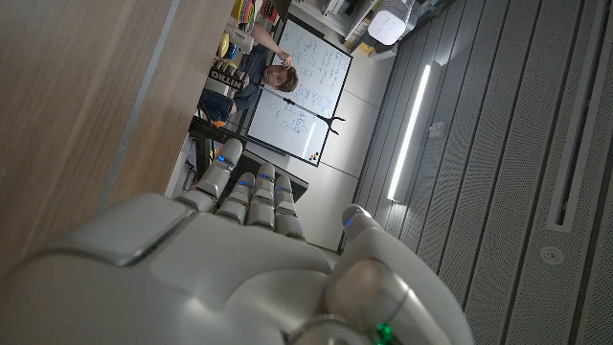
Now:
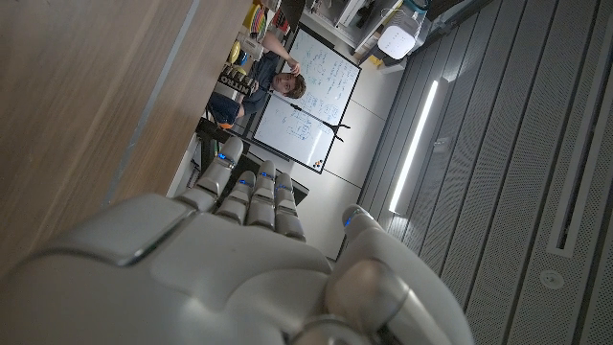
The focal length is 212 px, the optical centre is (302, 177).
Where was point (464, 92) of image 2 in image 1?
[456, 75]
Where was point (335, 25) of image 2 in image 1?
[324, 13]
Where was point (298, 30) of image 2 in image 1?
[286, 20]
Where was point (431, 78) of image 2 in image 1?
[423, 62]
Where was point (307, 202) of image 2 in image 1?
[307, 196]
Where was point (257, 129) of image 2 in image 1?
[250, 126]
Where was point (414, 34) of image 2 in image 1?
[404, 19]
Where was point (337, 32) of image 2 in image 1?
[326, 20]
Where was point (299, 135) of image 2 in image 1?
[293, 129]
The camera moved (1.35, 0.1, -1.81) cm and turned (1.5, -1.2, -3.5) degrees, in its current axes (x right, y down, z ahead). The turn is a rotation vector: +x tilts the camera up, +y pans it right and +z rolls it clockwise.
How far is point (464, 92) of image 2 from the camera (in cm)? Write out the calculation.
Match in image 1: (456, 75)
Lens distortion: small, but non-square pixels can throw off triangulation
Estimated depth ≈ 180.1 cm
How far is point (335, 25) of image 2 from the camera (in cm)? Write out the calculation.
Match in image 1: (324, 13)
Lens distortion: small, but non-square pixels can throw off triangulation
Estimated depth ≈ 227.6 cm
